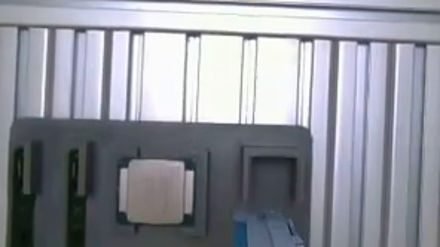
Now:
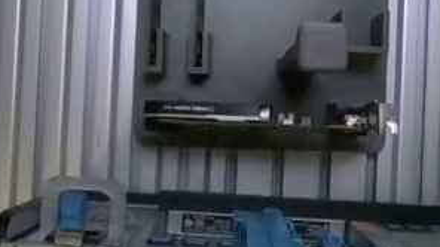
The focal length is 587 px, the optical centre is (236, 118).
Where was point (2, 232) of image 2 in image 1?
out of view
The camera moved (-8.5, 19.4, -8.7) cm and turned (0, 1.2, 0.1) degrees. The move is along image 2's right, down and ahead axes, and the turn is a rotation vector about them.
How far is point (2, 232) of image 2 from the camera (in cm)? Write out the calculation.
In image 1: out of view, so can't triangulate
Depth: about 32.0 cm
